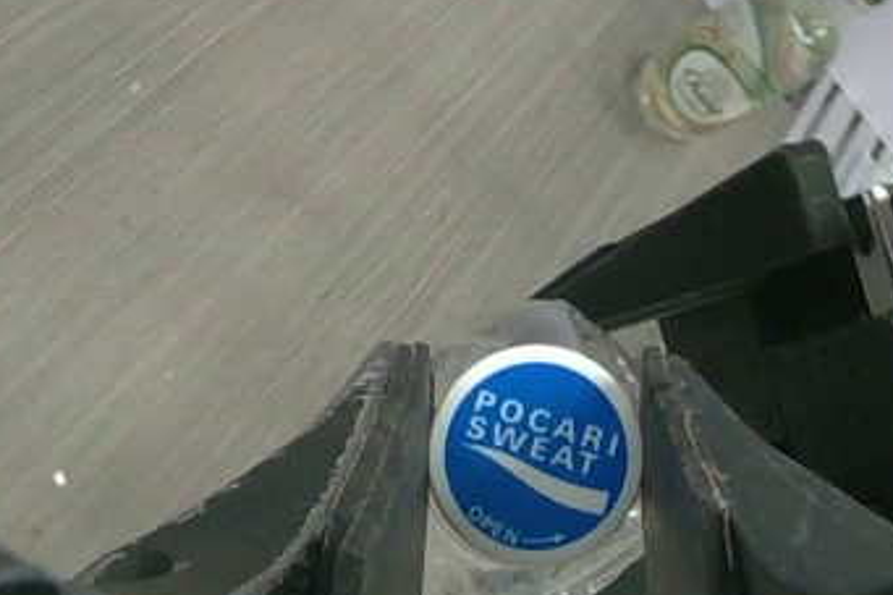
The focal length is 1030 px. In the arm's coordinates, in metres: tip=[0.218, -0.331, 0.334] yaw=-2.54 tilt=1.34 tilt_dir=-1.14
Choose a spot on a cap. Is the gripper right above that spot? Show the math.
Cap: at (535, 452)
Spot straight below the gripper: (54, 567)
Error right in the picture ≈ -0.015 m, ignoring height (the point only appears right of the landing spot because of the viewpoint)
Error up in the picture ≈ -0.018 m, ignoring height (the point only appears above the landing spot because of the viewpoint)
Picture right, in the arm's axes = (cos(yaw), sin(yaw)) = (cos(-2.54), sin(-2.54)) = (-0.824, -0.566)
Picture up, in the arm's axes = (-sin(yaw), cos(yaw)) = (0.566, -0.824)
Move = error right · picture right + error up · picture up = -0.015 · (-0.824, -0.566) + (-0.018) · (0.566, -0.824) = (0.002, 0.023) m
Goal = tip + move = (0.218, -0.331) + (0.002, 0.023) = (0.220, -0.308) m
Distance to move = √(0.002² + 0.023²) = 0.023 m
Lined up (within 0.02 m)? 0.023 ≥ 0.02, so no
